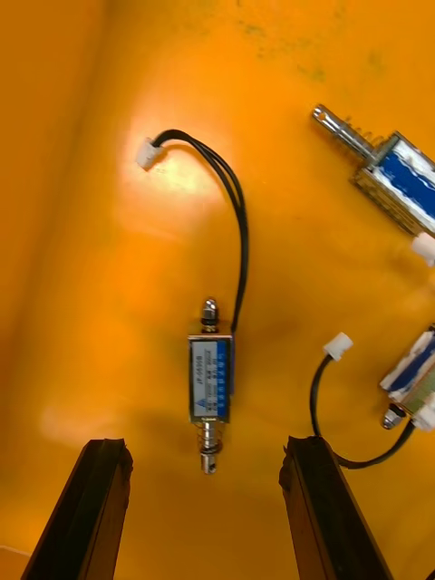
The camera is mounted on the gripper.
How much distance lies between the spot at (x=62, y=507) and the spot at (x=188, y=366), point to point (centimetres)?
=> about 5.9 centimetres
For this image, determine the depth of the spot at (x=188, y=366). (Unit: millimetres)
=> about 126 millimetres
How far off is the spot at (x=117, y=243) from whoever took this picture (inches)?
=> about 4.7 inches
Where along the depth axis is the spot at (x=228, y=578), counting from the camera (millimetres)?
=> about 138 millimetres
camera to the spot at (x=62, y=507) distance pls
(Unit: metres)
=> about 0.077 metres
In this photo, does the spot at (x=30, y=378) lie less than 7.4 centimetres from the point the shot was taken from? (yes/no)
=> no
